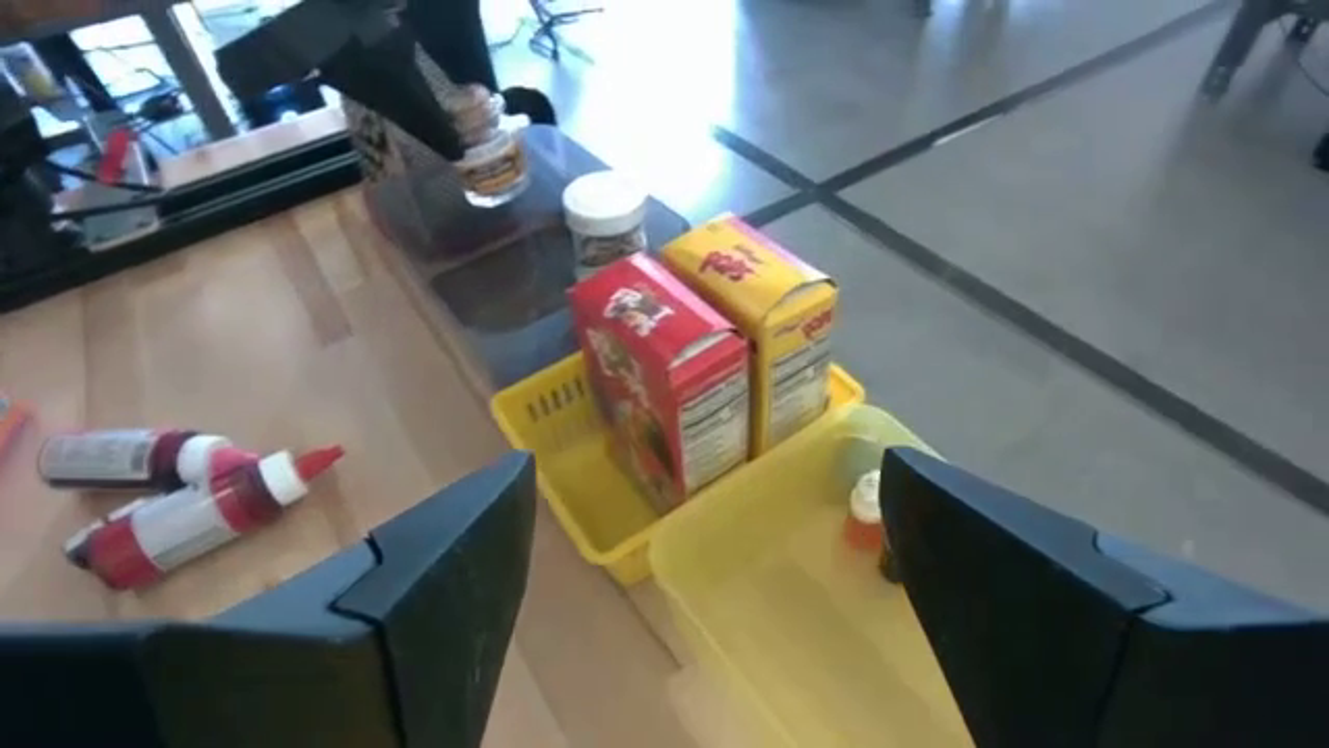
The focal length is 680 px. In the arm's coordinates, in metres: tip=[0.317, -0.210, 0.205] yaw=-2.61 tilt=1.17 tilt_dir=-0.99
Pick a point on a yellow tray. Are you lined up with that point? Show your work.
Yellow tray: at (779, 572)
Going straight down, the gripper lands: below the image
Offset right in the image ~ 0.023 m
Offset up in the image ~ 0.098 m
Image right, in the arm's axes = (cos(yaw), sin(yaw)) = (cos(-2.61), sin(-2.61)) = (-0.862, -0.507)
Image up, in the arm's axes = (-sin(yaw), cos(yaw)) = (0.507, -0.862)
Move = offset right * image right + offset up * image up = 0.023 * (-0.862, -0.507) + 0.098 * (0.507, -0.862) = (0.030, -0.096) m
New position = tip + move = (0.317, -0.210) + (0.030, -0.096) = (0.347, -0.306) m
Distance to move = sqrt(0.030**2 + (-0.096)**2) = 0.101 m
Lined up (within 0.02 m)? 0.101 >= 0.02, so no
